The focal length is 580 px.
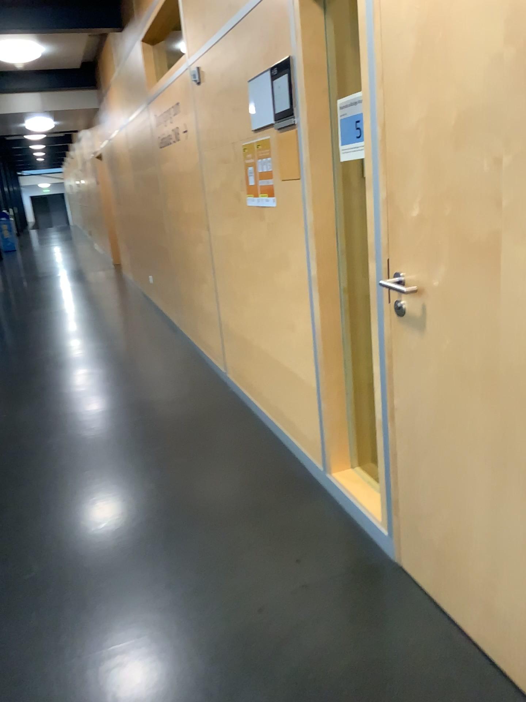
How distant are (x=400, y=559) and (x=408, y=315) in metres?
0.90

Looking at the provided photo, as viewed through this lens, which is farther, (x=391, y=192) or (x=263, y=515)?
(x=263, y=515)

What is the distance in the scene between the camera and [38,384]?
4426 mm

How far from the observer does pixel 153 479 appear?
2854mm

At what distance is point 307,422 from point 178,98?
2.63 metres

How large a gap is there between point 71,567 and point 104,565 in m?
0.13

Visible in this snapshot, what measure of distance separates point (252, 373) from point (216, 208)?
1.02 m

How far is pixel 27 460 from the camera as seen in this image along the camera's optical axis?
3186mm

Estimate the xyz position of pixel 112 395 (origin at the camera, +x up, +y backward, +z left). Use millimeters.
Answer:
(-360, -4066, 1045)

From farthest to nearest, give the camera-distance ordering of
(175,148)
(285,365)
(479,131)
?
(175,148), (285,365), (479,131)

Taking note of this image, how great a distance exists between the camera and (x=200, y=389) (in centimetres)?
403

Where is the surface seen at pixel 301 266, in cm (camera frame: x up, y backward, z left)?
(32, -244, -17)

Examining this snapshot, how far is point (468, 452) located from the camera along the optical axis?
5.13 ft

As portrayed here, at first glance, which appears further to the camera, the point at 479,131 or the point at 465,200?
the point at 465,200

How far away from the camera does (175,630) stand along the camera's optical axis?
186 cm

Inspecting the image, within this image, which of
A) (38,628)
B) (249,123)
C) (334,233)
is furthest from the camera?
(249,123)

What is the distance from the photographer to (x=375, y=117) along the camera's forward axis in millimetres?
1689

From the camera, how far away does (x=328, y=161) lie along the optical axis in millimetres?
2193

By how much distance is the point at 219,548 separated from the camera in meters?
2.28

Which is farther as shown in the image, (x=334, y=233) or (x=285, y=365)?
(x=285, y=365)

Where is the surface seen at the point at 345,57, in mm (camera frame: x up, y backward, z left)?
(974, -1986, -285)

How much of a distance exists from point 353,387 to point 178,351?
2.66m

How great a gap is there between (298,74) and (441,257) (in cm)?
106
